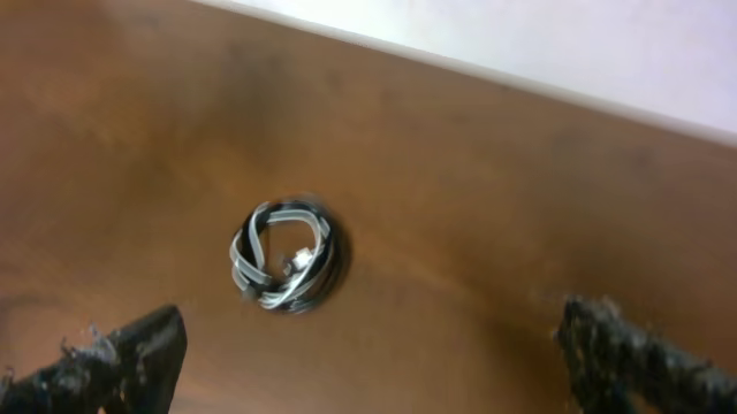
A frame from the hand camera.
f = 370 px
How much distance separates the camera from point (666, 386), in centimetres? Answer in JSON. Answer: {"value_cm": 6.1}
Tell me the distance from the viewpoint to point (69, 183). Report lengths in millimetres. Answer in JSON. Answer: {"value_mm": 481}
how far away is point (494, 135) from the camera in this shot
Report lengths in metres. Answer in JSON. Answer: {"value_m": 0.487}
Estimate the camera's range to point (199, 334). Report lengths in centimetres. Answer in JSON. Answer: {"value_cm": 36.6}
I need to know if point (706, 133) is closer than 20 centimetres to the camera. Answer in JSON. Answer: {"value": false}
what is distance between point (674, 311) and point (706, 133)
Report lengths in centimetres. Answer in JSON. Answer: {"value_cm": 26.4}
